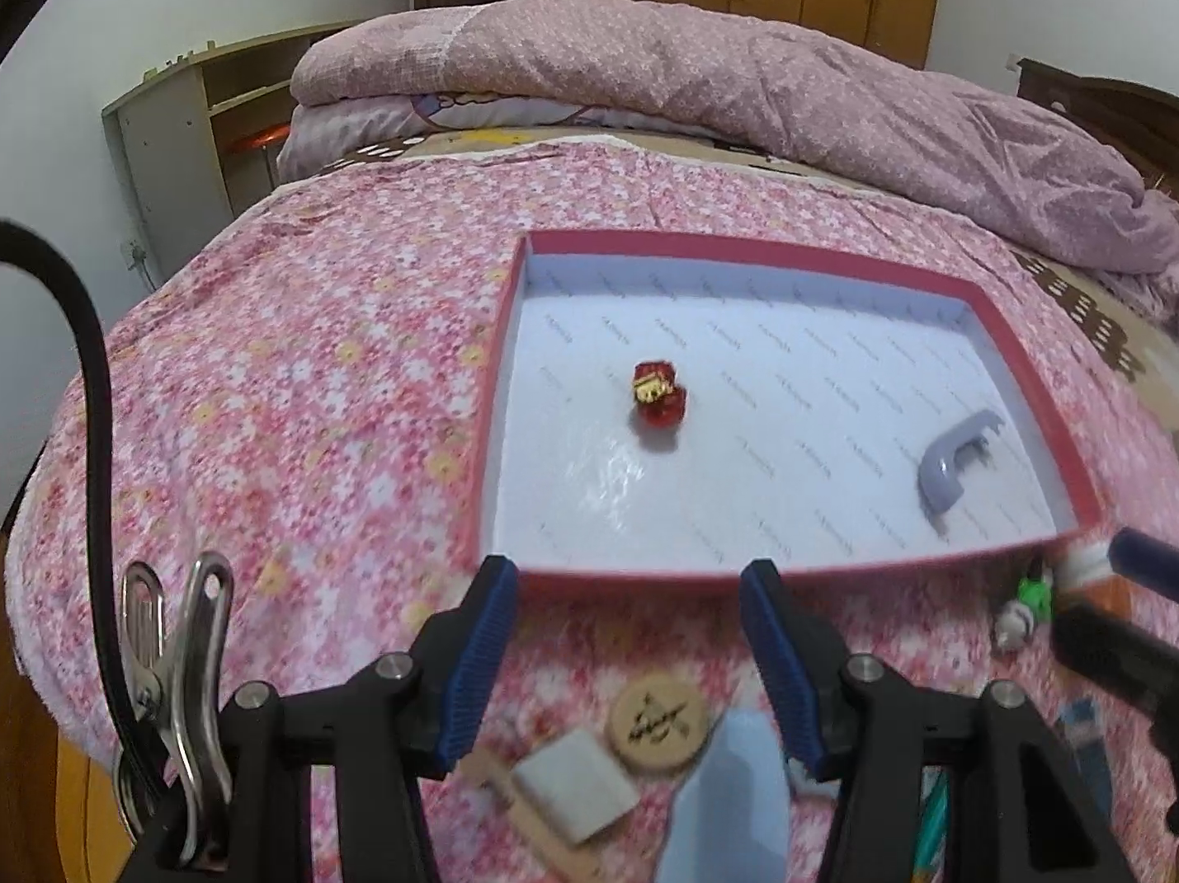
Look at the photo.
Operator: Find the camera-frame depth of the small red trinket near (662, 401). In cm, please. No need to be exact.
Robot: It's about 20 cm away.
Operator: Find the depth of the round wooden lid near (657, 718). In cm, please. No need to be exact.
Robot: It's about 14 cm away.
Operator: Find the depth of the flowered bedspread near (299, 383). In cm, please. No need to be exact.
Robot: It's about 20 cm away.
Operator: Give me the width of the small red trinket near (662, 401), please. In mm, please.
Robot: Roughly 21 mm.
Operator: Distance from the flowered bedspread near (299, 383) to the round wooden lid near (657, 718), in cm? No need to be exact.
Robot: About 21 cm, straight-line.
